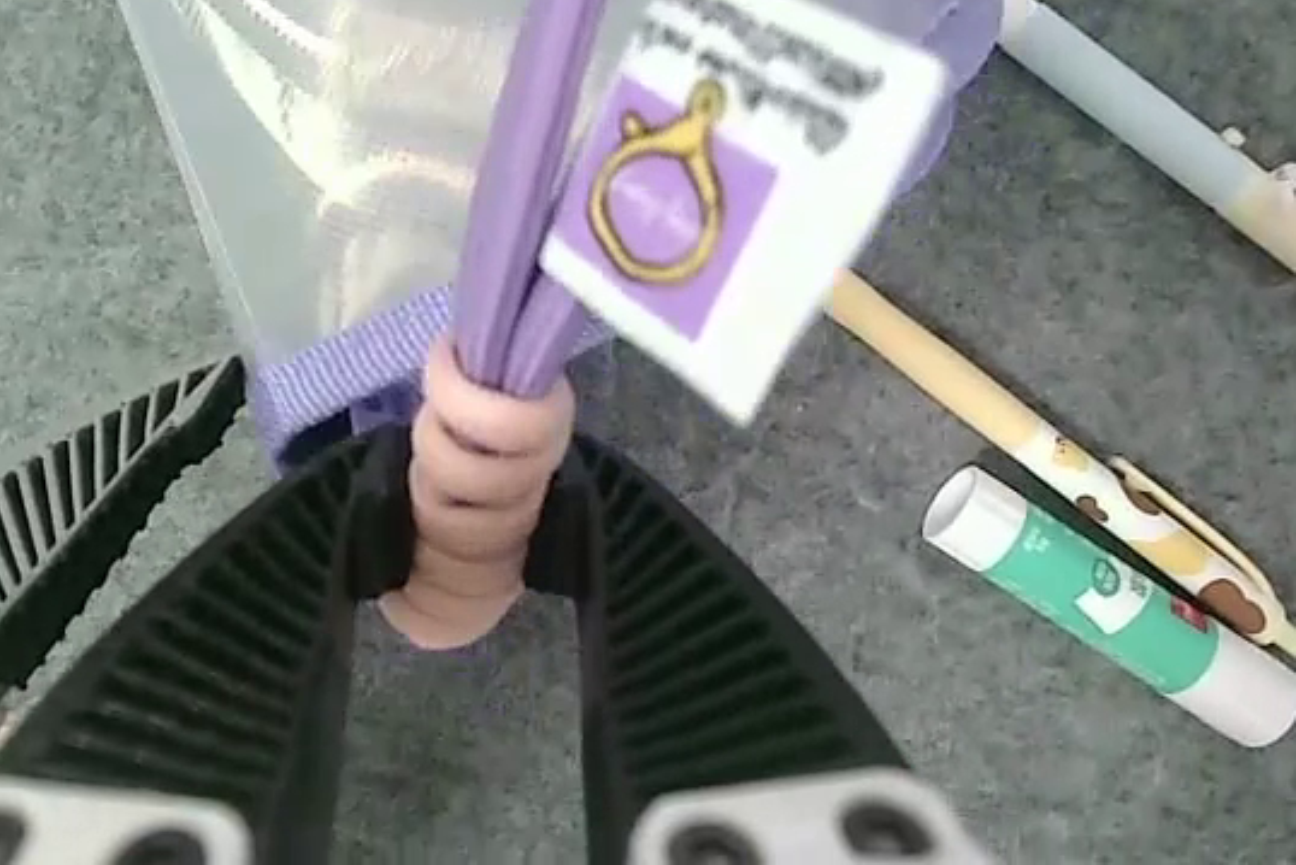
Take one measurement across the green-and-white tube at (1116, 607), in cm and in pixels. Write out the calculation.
Real size ~ 1.9 cm
Edge pixels: (1092, 646), (1139, 573)
Size in pixels = sqrt((1139 - 1092)**2 + (646 - 573)**2) = 87 px
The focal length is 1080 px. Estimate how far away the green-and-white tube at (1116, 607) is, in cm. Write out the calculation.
Depth = focal length * real size / size in pixels = 1080 * 1.9 / 87 = 23.6 cm
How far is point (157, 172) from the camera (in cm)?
27.1
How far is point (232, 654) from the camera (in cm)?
9.0
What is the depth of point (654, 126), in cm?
9.3
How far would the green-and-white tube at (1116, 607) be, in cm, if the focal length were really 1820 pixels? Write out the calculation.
Depth = focal length * real size / size in pixels = 1820 * 1.9 / 87 = 39.7 cm
